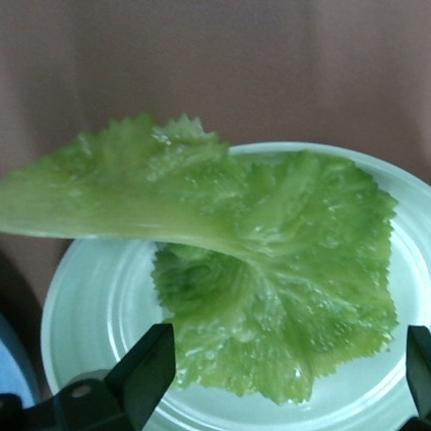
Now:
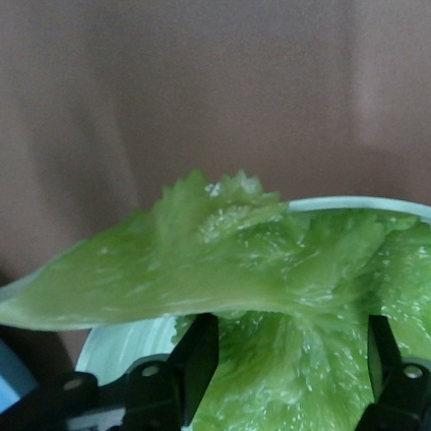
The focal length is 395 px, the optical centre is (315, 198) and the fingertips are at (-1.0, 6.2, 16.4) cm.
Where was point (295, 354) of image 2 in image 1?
[249, 298]
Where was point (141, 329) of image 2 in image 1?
[106, 271]
